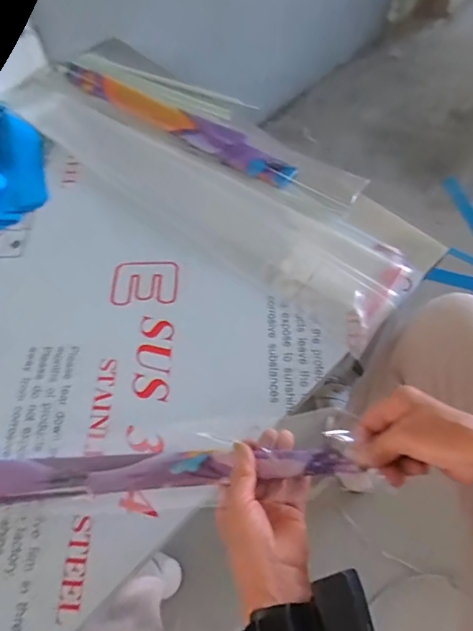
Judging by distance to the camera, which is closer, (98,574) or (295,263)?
(98,574)

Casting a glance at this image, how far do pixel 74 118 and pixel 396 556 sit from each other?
0.992m

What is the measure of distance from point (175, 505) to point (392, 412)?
9.37 inches

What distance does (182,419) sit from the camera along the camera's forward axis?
1.679 ft

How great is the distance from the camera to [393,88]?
4.395ft

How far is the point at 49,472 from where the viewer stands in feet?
1.527

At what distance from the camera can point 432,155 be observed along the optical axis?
128.5cm

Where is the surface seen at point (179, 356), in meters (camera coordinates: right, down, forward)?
(-0.073, 0.052, 0.556)

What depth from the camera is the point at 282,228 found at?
0.624 metres

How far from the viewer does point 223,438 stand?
498 mm

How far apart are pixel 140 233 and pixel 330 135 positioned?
0.945 metres

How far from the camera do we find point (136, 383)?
1.783 ft

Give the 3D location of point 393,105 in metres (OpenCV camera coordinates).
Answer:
(0.476, -0.637, 1.326)

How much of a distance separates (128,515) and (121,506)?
0.012m

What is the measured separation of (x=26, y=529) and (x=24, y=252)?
38.6 cm

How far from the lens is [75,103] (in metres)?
0.801

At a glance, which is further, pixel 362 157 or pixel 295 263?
pixel 362 157

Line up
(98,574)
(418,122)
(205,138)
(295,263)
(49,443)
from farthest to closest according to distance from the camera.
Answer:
(418,122) → (205,138) → (295,263) → (49,443) → (98,574)

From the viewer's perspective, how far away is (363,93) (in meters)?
1.363

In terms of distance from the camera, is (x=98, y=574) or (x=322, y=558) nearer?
(x=98, y=574)

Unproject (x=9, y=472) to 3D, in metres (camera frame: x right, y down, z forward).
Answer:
(-0.244, 0.169, 0.471)

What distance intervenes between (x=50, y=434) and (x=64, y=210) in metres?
0.352

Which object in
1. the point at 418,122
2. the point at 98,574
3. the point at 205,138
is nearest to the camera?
the point at 98,574
